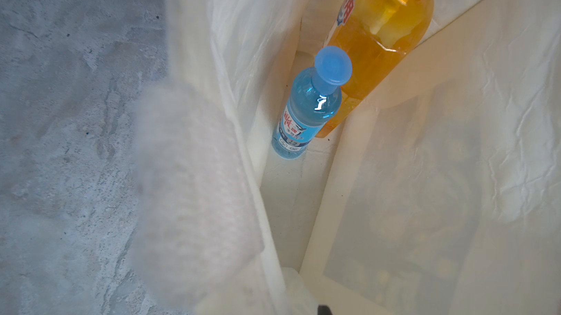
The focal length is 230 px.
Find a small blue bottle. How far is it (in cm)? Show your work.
Pixel: (314, 99)
Opposite edges: (290, 94), (336, 112)
Size in the image = √((336 − 290)² + (112 − 94)²) = 49 px
Physical size ≈ 4.7 cm
Depth = focal length × physical size / size in the image = 230 × 4.7 / 49 = 22.1 cm
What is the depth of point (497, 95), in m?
0.196
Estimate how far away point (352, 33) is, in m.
0.189
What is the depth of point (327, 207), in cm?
32.5
